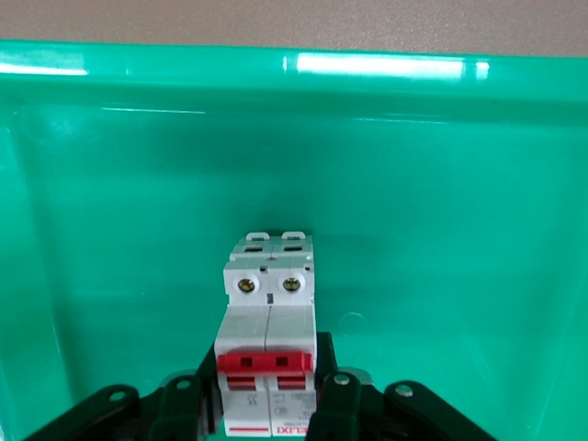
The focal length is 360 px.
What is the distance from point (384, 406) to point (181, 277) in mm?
124

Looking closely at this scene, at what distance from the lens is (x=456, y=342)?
192mm

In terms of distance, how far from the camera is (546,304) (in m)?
0.181

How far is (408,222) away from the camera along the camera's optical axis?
0.172 m

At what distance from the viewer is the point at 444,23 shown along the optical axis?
14.5 cm

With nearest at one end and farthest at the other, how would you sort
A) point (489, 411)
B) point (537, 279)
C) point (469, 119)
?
point (469, 119)
point (537, 279)
point (489, 411)

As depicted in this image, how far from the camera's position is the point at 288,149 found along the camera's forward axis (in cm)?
16.5

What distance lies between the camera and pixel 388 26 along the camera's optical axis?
0.146 meters

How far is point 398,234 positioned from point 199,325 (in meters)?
0.120

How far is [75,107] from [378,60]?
0.137 metres

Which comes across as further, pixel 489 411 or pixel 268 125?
pixel 489 411

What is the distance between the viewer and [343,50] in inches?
5.33

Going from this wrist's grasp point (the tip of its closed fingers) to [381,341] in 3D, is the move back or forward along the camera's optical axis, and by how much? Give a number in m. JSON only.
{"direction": "forward", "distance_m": 0.032}

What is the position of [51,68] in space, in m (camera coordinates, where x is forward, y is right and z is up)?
(0.141, -0.098, 0.062)

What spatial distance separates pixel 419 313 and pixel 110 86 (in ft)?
0.599

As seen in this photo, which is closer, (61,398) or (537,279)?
(537,279)

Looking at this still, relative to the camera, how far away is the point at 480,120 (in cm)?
15.3

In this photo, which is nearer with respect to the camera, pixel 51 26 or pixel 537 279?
pixel 51 26

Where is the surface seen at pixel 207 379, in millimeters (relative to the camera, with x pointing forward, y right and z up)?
(122, -31, -54)

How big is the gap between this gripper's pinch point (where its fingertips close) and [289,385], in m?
0.040

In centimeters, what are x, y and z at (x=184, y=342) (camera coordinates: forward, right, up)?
(20.5, -6.5, -7.0)

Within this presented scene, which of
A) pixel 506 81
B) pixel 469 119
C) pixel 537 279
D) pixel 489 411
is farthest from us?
pixel 489 411

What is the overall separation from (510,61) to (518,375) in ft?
0.546

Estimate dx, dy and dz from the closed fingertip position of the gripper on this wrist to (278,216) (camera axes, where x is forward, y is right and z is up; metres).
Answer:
(0.012, 0.002, 0.062)

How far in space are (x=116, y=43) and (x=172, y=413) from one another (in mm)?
150

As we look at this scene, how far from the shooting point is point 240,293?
14.4 centimetres

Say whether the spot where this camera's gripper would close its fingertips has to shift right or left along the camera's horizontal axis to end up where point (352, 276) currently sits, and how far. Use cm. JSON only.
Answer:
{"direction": "right", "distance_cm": 4.0}
